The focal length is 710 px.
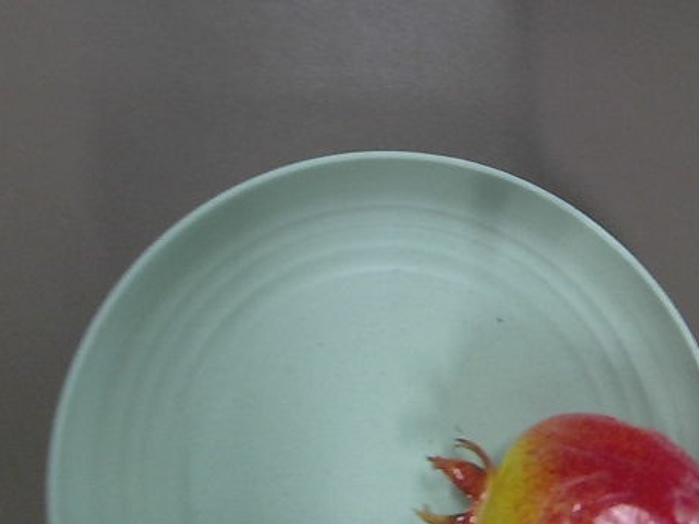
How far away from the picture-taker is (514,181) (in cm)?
24.0

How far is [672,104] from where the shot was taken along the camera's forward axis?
0.270 m

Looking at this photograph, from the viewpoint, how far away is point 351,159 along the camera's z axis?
0.239 meters

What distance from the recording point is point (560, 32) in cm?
26.9

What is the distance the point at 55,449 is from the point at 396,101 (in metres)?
0.169

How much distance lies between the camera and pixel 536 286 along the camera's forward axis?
0.259m

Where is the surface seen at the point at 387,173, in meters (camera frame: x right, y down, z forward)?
(0.013, -0.031, 0.244)

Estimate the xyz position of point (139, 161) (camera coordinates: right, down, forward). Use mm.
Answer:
(-78, -38, 265)

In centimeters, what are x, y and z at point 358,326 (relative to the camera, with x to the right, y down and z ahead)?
(0.3, 2.4, 26.1)

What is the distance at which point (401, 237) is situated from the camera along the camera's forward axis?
0.259 m

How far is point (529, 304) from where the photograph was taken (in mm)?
260

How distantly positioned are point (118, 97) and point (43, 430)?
0.125 meters

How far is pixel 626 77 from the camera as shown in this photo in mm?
269

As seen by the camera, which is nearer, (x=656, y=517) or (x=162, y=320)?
(x=656, y=517)

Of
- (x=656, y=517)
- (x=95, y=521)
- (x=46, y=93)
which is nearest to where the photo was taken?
(x=656, y=517)

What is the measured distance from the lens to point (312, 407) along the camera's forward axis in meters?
0.260

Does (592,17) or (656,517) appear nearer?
(656,517)

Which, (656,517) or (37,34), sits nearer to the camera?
(656,517)

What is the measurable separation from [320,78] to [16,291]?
13.7 cm

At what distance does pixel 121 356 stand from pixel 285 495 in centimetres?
7.7

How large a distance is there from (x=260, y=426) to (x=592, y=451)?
0.384 ft

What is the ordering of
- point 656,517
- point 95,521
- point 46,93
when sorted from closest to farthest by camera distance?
point 656,517 → point 95,521 → point 46,93
